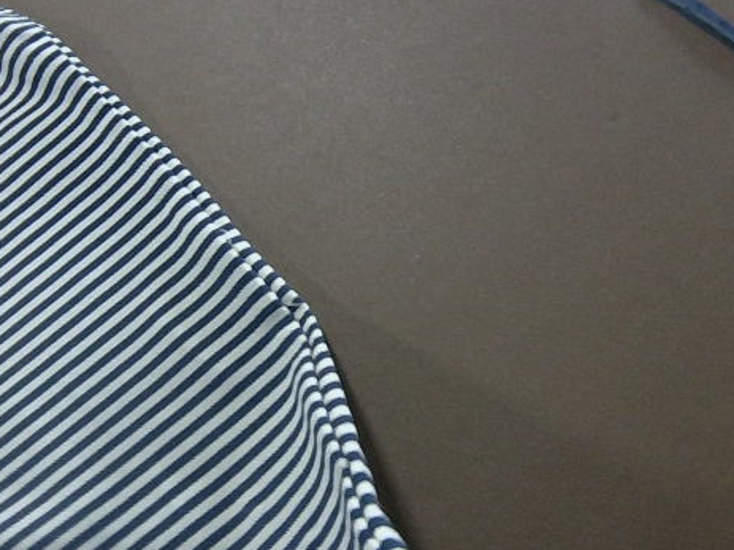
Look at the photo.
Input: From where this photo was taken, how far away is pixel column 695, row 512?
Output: 19.9 cm
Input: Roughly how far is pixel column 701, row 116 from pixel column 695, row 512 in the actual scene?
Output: 11.7 cm
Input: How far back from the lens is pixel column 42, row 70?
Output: 27.4 cm
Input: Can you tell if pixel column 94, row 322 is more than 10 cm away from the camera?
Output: yes
